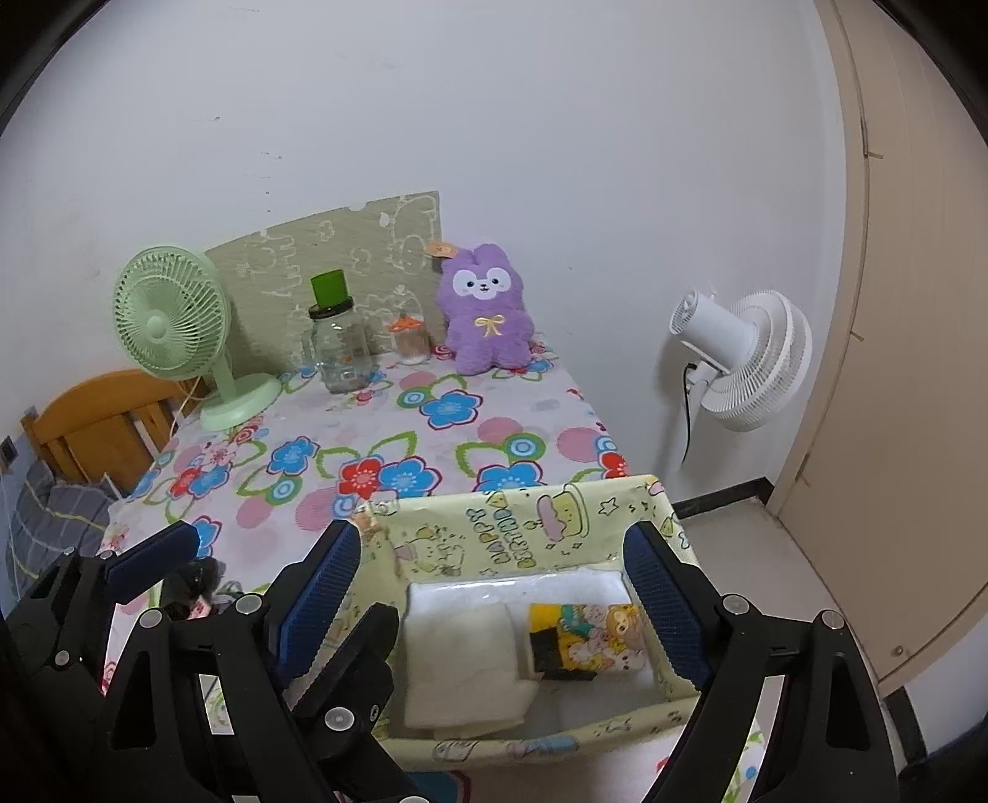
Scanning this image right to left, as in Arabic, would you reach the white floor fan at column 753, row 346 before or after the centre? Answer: Before
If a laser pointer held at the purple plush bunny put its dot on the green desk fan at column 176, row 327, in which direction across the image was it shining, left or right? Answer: Left
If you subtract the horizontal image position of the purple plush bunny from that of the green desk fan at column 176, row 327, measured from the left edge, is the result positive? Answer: No
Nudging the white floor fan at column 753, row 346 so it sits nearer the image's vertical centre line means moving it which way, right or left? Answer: Left
